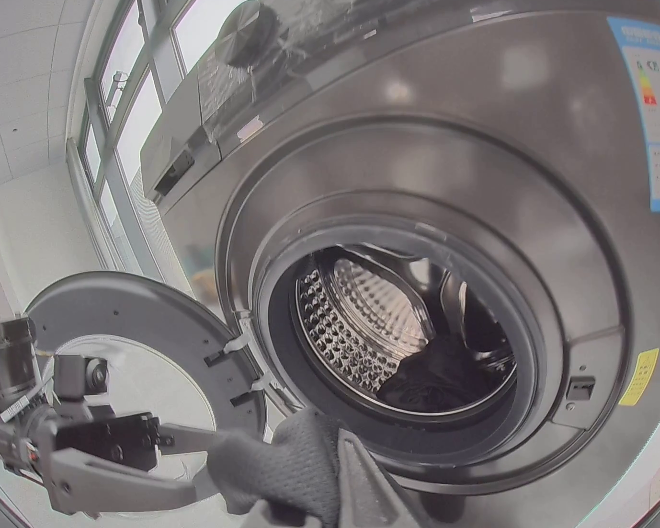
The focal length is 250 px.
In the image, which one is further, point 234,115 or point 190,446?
point 234,115

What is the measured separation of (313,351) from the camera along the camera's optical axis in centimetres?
38.7

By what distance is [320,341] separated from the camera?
41.9 cm

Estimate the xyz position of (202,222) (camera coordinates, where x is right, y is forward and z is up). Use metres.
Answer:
(-0.157, 0.289, 0.055)

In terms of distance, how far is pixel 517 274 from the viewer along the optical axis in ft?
0.47

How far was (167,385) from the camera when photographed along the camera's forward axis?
0.897 ft

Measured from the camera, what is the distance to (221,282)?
1.065ft

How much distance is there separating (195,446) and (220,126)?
283 millimetres

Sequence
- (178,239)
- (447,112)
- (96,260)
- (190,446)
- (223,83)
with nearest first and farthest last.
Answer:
(447,112) < (190,446) < (223,83) < (178,239) < (96,260)

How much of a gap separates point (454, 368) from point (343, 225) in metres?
0.35

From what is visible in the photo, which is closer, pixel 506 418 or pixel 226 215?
pixel 506 418

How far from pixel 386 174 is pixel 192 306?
0.940 feet

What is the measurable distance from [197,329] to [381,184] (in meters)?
0.28

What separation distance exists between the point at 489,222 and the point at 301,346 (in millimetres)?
308

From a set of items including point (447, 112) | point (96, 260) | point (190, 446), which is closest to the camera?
point (447, 112)

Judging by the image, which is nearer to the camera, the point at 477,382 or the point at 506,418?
the point at 506,418

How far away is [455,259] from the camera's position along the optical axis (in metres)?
0.16

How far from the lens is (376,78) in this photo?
0.14 m

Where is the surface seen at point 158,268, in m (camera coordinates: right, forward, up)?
(-1.673, 2.143, 0.002)

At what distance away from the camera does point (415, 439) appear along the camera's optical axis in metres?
0.28

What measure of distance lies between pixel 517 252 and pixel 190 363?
1.240 ft

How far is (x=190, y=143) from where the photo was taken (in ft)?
0.77

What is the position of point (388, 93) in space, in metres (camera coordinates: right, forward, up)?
(0.036, 0.139, 0.106)
